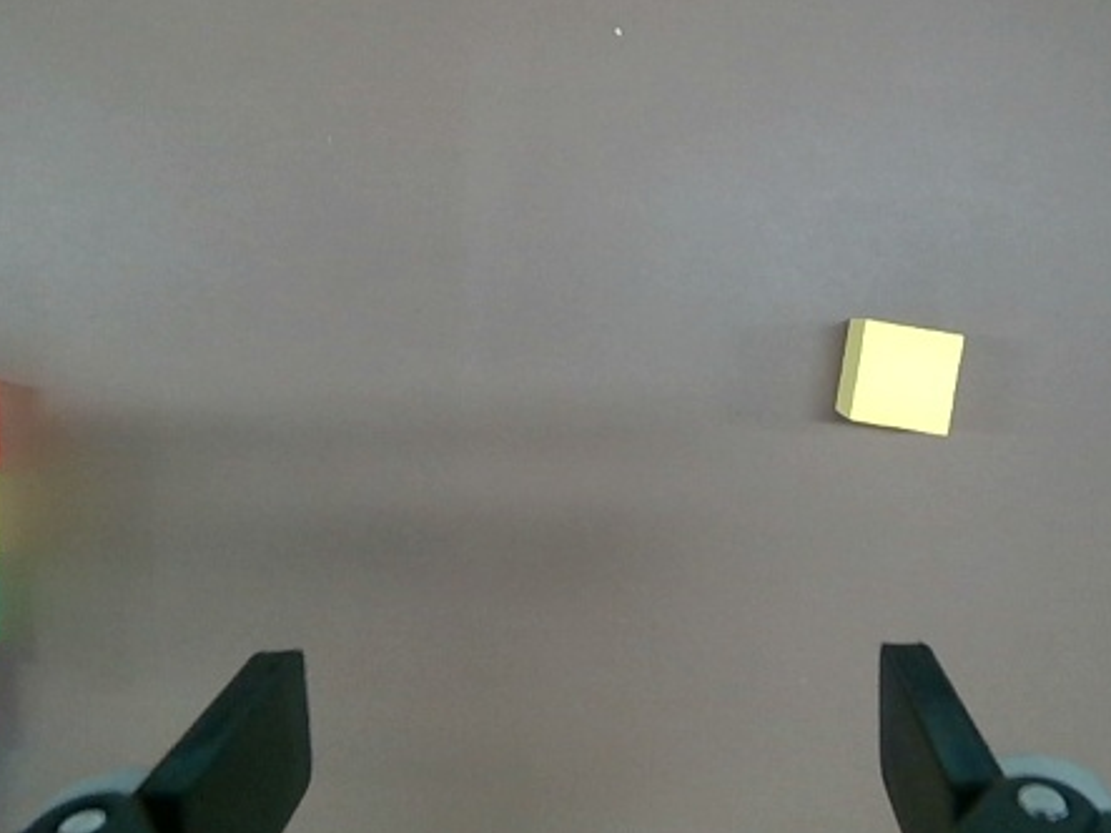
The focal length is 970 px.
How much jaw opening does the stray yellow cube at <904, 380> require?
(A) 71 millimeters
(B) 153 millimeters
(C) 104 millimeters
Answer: A
